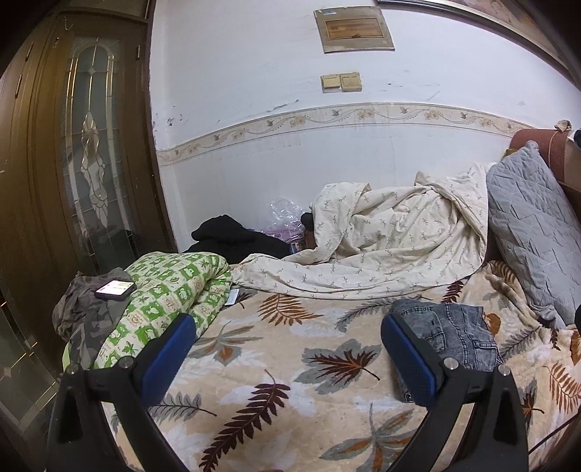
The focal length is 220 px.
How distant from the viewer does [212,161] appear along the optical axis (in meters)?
1.024

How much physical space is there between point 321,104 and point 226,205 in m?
0.674

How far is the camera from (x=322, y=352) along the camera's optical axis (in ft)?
1.309

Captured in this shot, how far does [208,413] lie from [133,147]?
3.894 feet

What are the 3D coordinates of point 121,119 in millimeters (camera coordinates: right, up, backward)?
(-834, 661, -748)

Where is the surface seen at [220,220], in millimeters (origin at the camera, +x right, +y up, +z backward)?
(-282, 125, -910)

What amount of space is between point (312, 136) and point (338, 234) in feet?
1.624

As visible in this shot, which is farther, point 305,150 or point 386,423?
point 305,150

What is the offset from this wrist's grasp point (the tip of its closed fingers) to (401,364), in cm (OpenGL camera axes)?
(5.3, -1.8, 4.7)

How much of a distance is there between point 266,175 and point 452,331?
924 mm

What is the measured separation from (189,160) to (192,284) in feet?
2.873

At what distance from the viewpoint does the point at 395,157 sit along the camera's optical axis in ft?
2.602

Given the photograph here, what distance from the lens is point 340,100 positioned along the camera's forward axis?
2.490 ft

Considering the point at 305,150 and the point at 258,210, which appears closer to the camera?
the point at 305,150

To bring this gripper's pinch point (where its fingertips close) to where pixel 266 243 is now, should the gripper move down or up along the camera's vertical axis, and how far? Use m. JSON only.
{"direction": "up", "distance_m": 0.055}

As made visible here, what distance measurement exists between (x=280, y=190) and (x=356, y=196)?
459mm

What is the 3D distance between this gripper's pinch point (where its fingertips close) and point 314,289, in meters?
0.465

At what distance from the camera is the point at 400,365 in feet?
0.277

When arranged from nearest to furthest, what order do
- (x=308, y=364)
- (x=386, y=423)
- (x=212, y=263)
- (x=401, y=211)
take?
(x=386, y=423) → (x=308, y=364) → (x=212, y=263) → (x=401, y=211)

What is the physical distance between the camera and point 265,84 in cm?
80.7

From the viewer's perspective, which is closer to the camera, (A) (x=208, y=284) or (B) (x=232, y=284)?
(A) (x=208, y=284)

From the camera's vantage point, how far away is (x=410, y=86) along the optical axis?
0.639 metres

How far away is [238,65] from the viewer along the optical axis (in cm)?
78.8

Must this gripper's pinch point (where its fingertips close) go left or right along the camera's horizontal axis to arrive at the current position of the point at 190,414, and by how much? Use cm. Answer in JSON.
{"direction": "left", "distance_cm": 15.6}

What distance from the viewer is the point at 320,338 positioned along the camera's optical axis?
0.436m

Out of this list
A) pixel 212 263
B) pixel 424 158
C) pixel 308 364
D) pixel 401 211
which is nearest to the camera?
pixel 308 364

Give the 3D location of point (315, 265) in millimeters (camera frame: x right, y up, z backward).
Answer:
(82, -45, -641)
